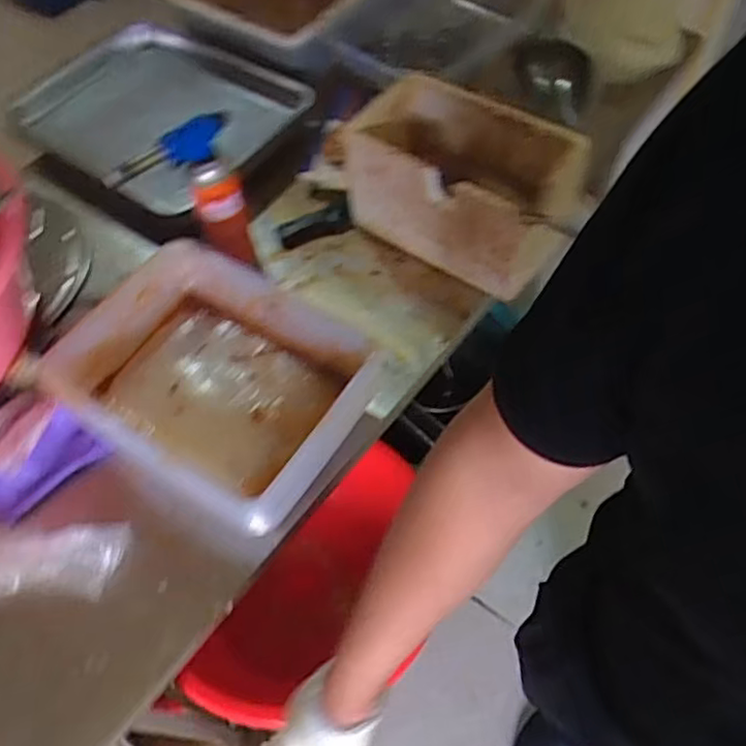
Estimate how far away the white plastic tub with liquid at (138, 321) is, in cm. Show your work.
Edge pixels: (99, 302), (326, 465)
Physical size: about 33.2 cm
Size in the image = sqrt((326 - 99)^2 + (465 - 302)^2) = 279 px
Focal length: about 660 px
Depth = focal length * physical size / size in the image = 660 * 33.2 / 279 = 78.5 cm
